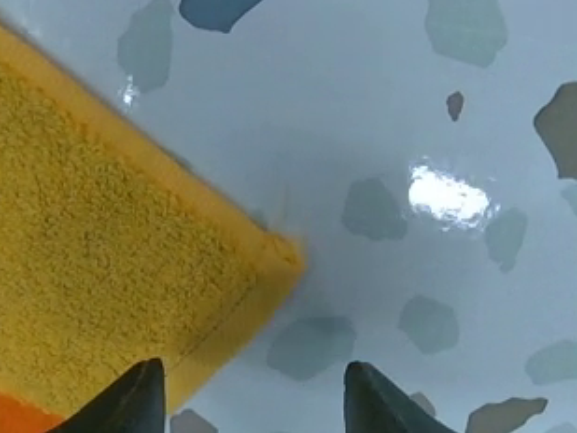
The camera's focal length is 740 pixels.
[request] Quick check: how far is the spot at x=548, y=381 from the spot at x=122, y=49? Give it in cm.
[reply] About 11.6 cm.
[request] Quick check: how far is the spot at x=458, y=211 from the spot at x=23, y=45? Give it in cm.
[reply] About 8.7 cm.
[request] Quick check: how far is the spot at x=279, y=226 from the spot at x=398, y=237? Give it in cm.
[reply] About 2.4 cm.
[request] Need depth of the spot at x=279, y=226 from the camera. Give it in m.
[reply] 0.148 m from the camera.
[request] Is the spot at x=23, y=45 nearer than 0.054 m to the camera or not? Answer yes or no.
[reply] No
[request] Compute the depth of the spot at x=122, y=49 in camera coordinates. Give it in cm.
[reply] 13.3 cm.
